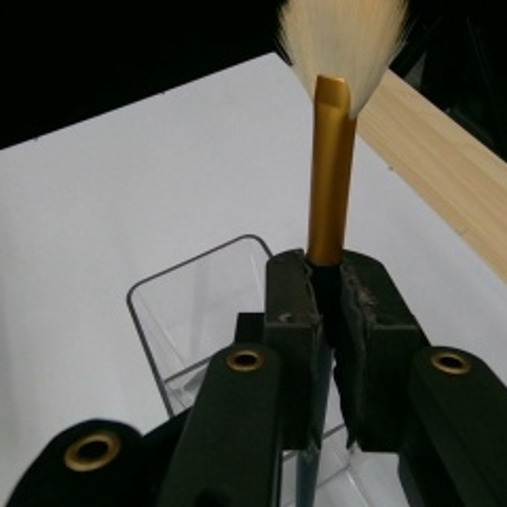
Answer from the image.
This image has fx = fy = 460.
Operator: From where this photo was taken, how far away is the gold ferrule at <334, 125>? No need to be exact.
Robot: It's 8 centimetres away.
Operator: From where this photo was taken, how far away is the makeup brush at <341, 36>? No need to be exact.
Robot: It's 8 centimetres away.
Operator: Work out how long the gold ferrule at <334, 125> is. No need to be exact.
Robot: Estimated 4 centimetres.
